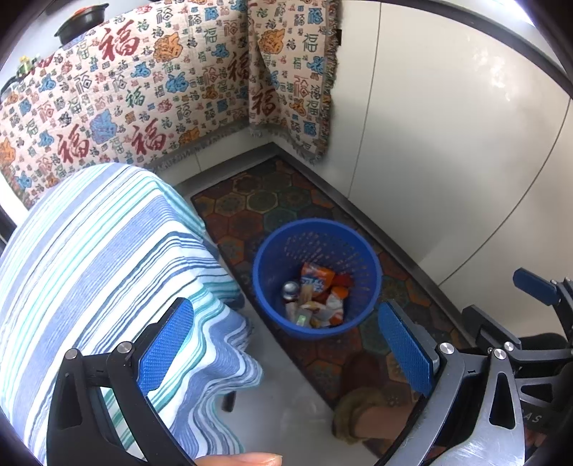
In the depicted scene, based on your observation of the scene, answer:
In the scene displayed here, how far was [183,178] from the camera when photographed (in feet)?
2.42

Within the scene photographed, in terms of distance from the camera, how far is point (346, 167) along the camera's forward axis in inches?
26.33

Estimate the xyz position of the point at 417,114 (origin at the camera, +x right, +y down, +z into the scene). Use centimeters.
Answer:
(29.8, -27.2, 37.4)

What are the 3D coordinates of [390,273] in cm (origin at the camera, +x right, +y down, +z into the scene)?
(34.7, 12.1, 65.7)

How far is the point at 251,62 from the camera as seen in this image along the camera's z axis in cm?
52.9

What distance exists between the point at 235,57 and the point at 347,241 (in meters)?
0.66

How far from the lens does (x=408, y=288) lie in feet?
2.04

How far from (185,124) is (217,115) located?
12.0 cm

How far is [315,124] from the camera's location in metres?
0.59

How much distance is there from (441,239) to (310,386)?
0.52m

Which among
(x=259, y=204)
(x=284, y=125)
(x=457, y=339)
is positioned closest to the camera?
(x=457, y=339)

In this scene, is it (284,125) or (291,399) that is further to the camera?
(284,125)

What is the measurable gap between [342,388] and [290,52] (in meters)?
0.90

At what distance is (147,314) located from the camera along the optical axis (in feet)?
0.51

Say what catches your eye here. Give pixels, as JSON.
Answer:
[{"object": "striped tabletop", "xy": [90, 257]}]

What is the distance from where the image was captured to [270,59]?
0.49 metres

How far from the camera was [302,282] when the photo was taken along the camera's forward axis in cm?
57.3

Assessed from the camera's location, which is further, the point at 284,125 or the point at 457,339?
the point at 284,125
